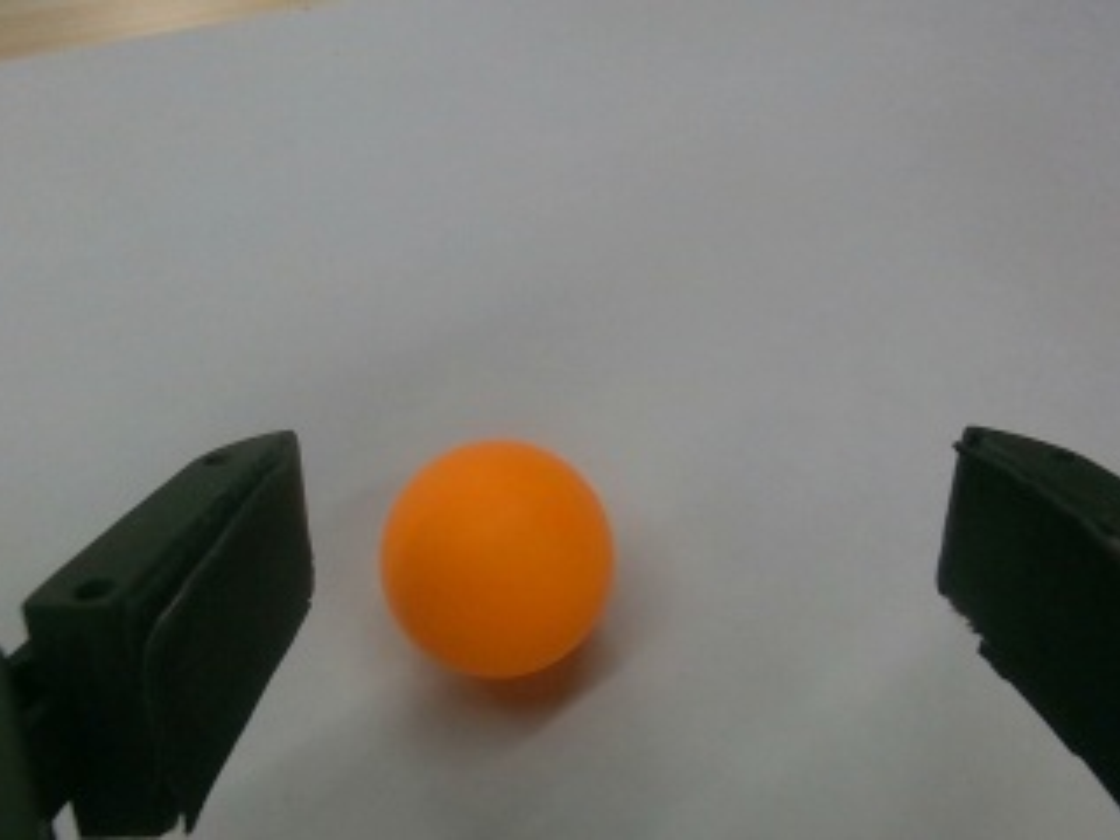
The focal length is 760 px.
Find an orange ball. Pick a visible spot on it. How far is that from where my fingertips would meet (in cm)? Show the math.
Where the fingertips would meet: pixel (614, 470), depth ≈ 11.4 cm
Orange ball: pixel (495, 554), depth ≈ 11.6 cm
Ahead = object depth - fingertip depth = 11.6 - 11.4 = 0.2 cm
Right of the fingertips ≈ -1.8 cm
Down from the fingertips ≈ 1.3 cm
Straight-line distance = sqrt(ahead^2 + right^2 + down^2) = sqrt(0.2^2 + (-1.8)^2 + 1.3^2) = 2.2 cm
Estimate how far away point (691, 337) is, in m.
0.197
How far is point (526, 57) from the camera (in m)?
0.275
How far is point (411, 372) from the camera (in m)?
0.181
